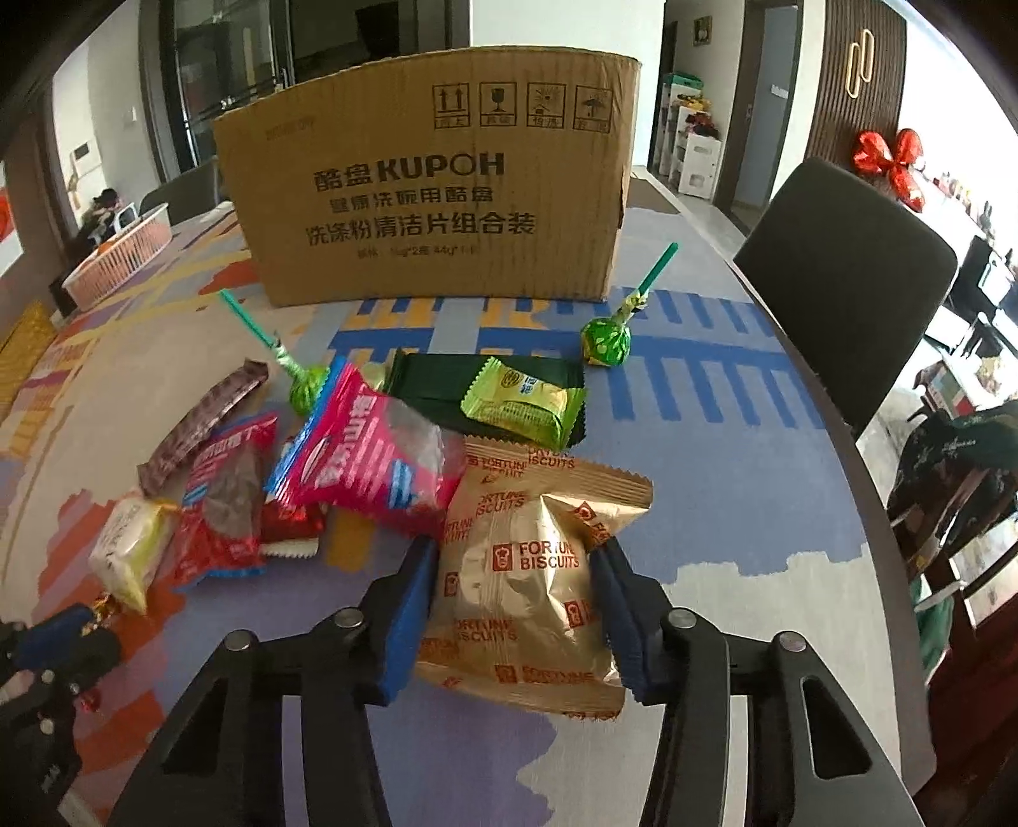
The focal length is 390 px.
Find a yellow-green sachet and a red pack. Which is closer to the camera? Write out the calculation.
Yellow-green sachet: at (503, 397), depth ≈ 14.9 cm
Red pack: at (217, 541), depth ≈ 11.4 cm
Comparison: 11.4 < 14.9
Answer: red pack
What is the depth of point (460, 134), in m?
0.143
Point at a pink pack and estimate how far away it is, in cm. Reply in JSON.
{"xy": [366, 451], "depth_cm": 12.0}
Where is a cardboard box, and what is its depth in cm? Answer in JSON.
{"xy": [468, 170], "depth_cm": 15.9}
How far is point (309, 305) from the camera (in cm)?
23.4
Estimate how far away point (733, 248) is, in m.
2.058
